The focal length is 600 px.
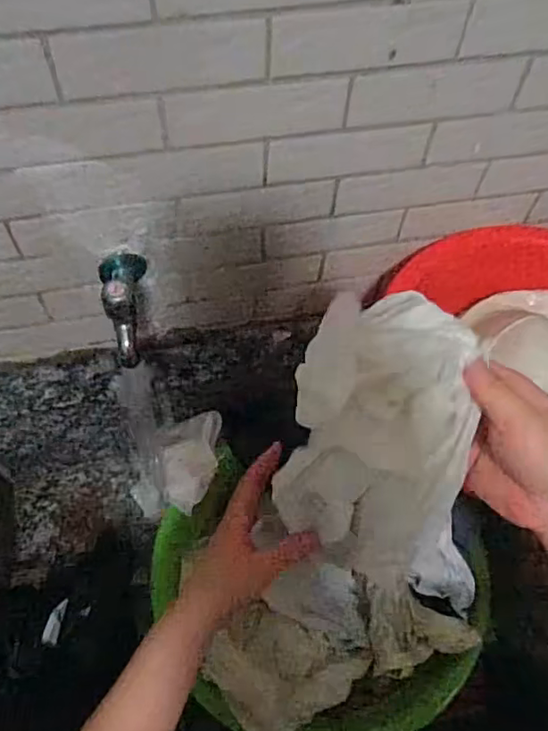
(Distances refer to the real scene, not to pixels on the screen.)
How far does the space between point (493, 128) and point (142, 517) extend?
24.14 inches

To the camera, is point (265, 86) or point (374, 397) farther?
point (265, 86)

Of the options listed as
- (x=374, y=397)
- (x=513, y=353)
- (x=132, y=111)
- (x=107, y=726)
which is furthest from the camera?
(x=513, y=353)

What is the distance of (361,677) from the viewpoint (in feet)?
2.134

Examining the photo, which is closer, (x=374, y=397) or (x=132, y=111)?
(x=374, y=397)

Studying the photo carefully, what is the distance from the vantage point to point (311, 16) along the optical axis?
0.450m

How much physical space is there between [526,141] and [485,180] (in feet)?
0.154

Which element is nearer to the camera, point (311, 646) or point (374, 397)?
point (374, 397)

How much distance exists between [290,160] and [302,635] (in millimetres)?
501

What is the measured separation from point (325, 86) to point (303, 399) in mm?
283

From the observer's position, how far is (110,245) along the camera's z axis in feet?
1.911

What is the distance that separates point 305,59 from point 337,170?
0.378 feet

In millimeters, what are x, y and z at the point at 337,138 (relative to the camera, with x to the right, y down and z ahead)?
(54, -188, 542)

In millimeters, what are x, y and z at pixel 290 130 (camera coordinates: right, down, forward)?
(13, -188, 523)

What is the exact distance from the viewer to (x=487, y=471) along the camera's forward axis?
35.4 centimetres

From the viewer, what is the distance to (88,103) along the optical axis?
46.1 centimetres

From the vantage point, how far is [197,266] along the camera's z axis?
641 mm

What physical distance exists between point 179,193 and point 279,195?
3.70 inches

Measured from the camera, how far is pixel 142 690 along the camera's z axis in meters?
0.376

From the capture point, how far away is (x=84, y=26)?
1.373ft

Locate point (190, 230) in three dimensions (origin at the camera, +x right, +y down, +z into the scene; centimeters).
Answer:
(-8.1, -12.3, 59.5)

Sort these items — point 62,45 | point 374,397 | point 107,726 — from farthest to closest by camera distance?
point 62,45
point 107,726
point 374,397

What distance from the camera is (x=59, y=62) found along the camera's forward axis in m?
0.433
